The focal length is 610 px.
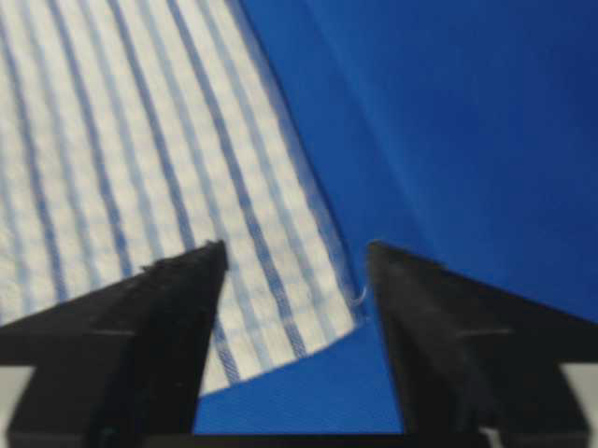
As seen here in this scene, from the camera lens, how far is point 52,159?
27.2cm

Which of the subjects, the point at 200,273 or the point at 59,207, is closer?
the point at 200,273

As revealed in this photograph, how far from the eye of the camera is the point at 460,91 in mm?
278

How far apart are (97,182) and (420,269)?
0.605 ft

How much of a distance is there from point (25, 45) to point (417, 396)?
0.265 m

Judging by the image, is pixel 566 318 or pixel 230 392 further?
pixel 230 392

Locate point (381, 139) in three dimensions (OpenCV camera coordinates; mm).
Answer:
(39, -42, 271)

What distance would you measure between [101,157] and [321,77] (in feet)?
0.351

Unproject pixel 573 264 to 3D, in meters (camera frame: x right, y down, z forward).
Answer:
(0.114, 0.013, 0.249)

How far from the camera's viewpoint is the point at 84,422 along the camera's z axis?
0.077 m

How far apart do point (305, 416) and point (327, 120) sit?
12.9cm

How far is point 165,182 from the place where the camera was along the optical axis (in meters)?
0.267

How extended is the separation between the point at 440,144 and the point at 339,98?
0.050m

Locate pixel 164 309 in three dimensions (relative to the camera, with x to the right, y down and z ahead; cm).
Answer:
(-2.2, 1.3, 10.1)

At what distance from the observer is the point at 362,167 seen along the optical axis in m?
0.267

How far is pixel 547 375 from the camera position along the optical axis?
0.259ft

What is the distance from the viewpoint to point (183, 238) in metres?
0.258

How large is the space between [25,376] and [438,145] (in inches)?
8.76

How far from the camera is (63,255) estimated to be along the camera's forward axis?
0.842 ft

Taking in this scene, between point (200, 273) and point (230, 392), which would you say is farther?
point (230, 392)

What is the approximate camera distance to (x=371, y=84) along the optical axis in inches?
11.05
